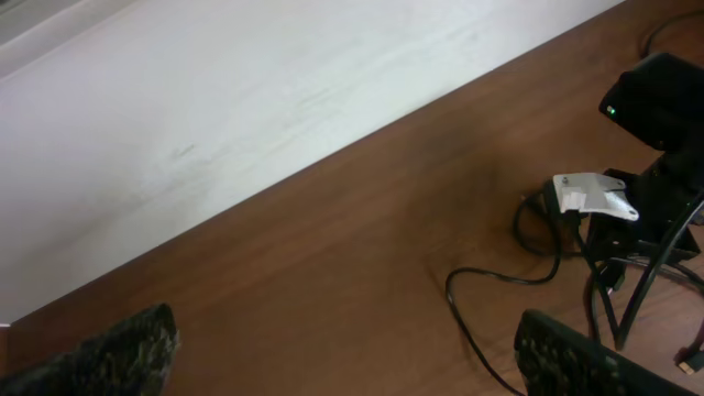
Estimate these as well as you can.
What's the z-distance of the spot at <666, 108> from the camera? Use a full sentence.
=> The spot at <666, 108> lies at roughly 0.304 m from the camera.
The spot at <163, 328> further away than the spot at <404, 110>?
=> No
What is the distance between the camera and the spot at <356, 274>? Use a full sentence.
=> The spot at <356, 274> sits 0.540 m from the camera.
What's the camera depth reading for the spot at <249, 300>? Use a full sentence.
=> The distance from the camera to the spot at <249, 300> is 0.568 m.
Distance from the spot at <163, 328> to the spot at <666, 108>? Reply in plain English.
=> Straight-line distance, the spot at <666, 108> to the spot at <163, 328>: 0.398 m.
how far apart the spot at <249, 300> and the spot at <404, 110>
Use a full sentence.
=> The 3D distance between the spot at <249, 300> and the spot at <404, 110> comes to 0.408 m.
Range to the spot at <600, 50>? Use a full sentence.
=> The spot at <600, 50> lies at roughly 0.587 m from the camera.
Where along the depth axis is the spot at <156, 316>, counting from the camera? Use a full sentence.
=> Measured from the camera, the spot at <156, 316> is 0.085 m away.
